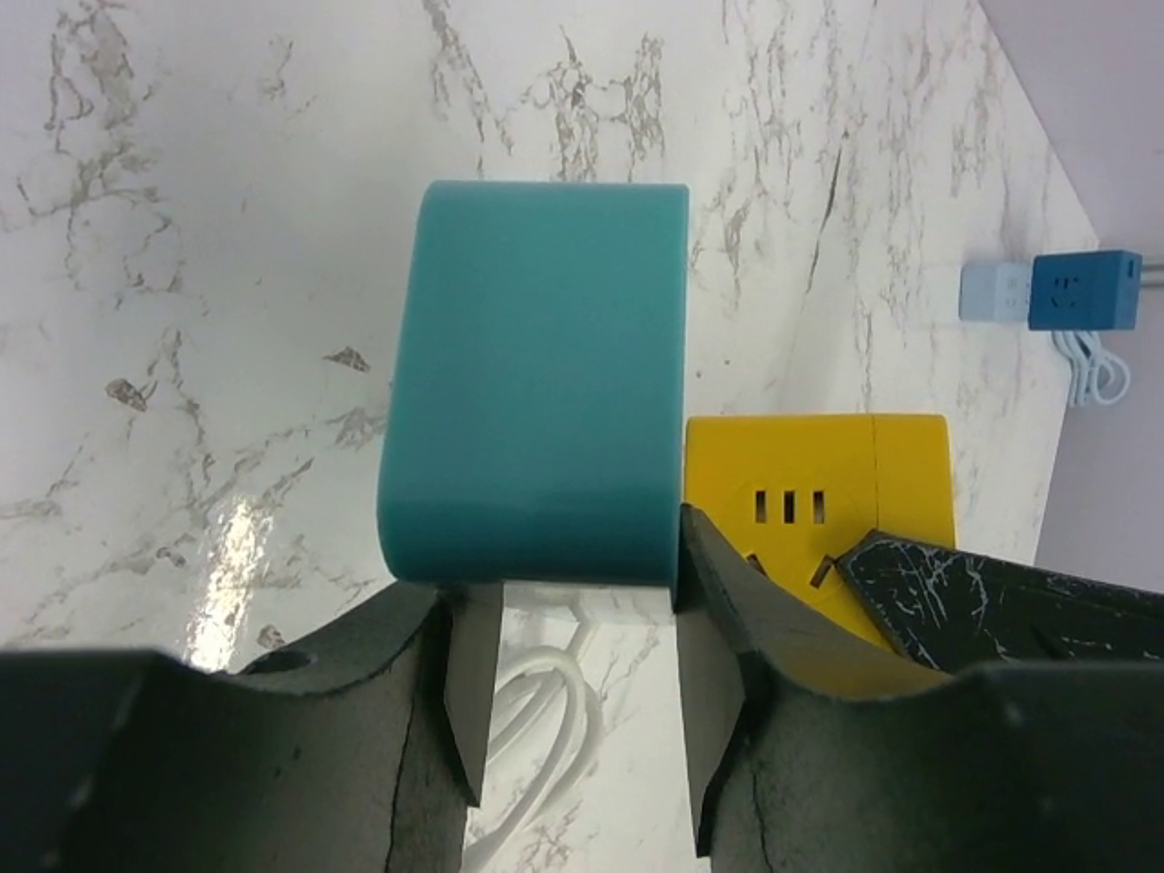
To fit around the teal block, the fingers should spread 3.6 centimetres.
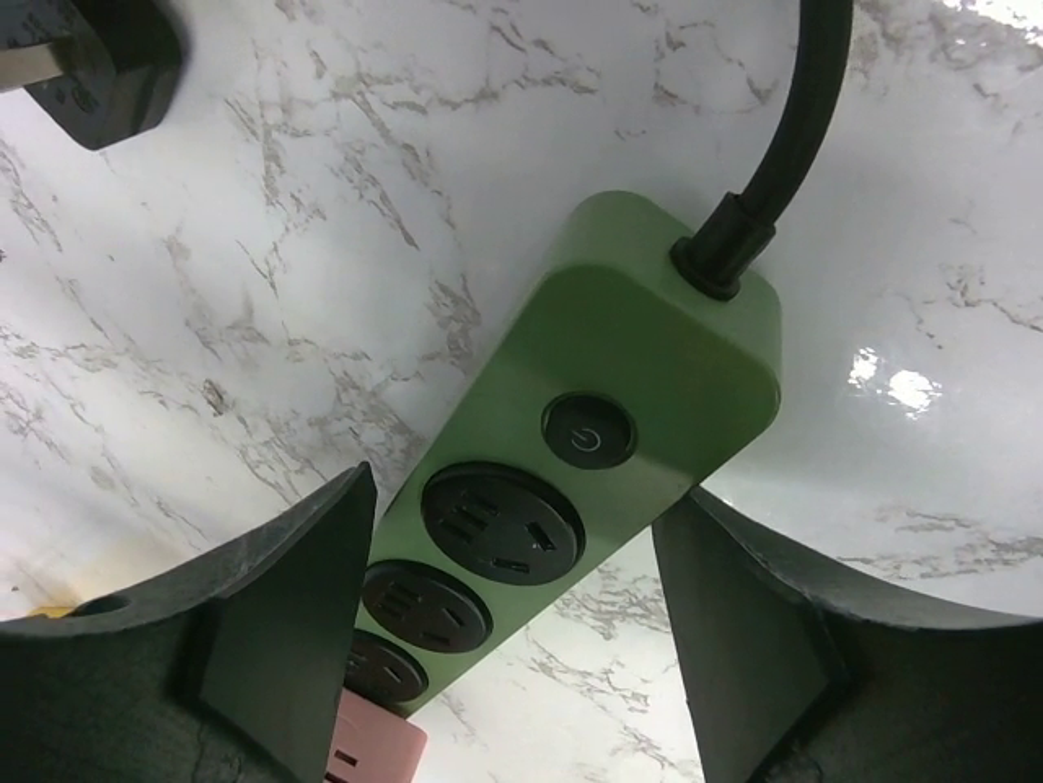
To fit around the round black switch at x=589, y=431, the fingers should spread 1.6 centimetres.
